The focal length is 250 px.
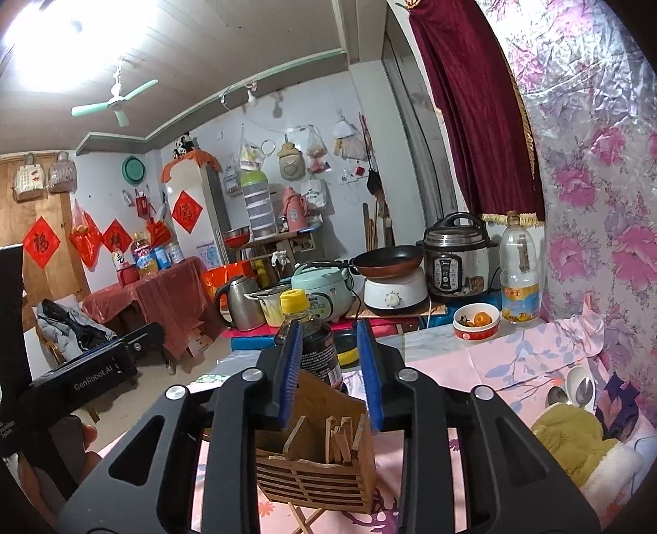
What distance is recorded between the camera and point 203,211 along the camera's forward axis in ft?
7.193

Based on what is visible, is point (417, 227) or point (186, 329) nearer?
point (186, 329)

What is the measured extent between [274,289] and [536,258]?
880mm

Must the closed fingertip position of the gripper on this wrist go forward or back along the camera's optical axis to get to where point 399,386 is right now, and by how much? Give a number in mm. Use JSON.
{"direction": "back", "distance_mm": 48}

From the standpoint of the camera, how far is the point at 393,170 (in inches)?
79.15

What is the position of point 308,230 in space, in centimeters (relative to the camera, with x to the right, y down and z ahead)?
(-16.3, -26.3, 204.4)

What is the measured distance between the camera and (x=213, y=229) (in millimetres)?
2238

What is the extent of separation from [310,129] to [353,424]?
2441mm

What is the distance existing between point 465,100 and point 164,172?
107.43 inches

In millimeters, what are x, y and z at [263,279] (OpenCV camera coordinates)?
(-561, 141, 2109)

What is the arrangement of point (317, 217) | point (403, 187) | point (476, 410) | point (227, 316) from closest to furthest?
point (476, 410), point (227, 316), point (403, 187), point (317, 217)

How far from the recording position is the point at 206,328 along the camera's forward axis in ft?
6.496

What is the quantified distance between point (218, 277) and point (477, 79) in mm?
2111

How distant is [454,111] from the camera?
758mm

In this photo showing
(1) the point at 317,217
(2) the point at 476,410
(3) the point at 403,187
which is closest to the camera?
(2) the point at 476,410

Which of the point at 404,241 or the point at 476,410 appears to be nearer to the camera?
the point at 476,410

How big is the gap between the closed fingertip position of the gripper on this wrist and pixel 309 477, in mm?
201

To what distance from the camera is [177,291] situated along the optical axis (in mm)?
1677

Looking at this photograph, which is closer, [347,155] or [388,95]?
[388,95]

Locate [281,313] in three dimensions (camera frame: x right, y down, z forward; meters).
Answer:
(-0.184, 0.194, 0.954)

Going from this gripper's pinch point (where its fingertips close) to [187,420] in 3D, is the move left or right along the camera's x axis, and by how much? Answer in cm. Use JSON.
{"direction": "left", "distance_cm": 4.8}

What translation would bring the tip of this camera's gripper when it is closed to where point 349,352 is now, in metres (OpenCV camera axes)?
(0.048, 0.182, 0.459)

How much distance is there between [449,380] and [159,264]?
195.6 cm

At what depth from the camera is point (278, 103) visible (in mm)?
2155

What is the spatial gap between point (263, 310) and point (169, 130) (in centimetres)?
249.9

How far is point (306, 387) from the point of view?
24.4 cm

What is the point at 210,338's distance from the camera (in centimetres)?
200.1
